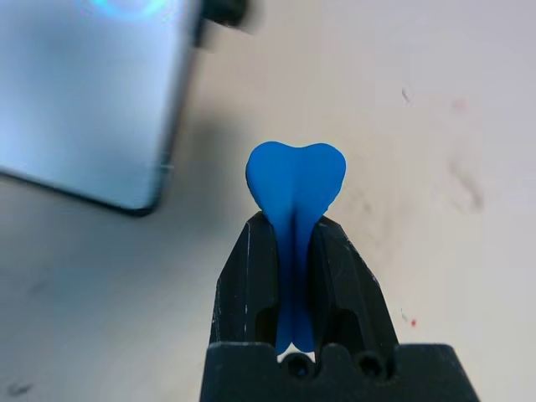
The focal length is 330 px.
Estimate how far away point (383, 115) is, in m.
0.179
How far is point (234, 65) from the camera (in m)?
0.170
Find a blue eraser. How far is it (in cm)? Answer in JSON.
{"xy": [295, 179], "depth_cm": 10.3}
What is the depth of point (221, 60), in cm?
16.9
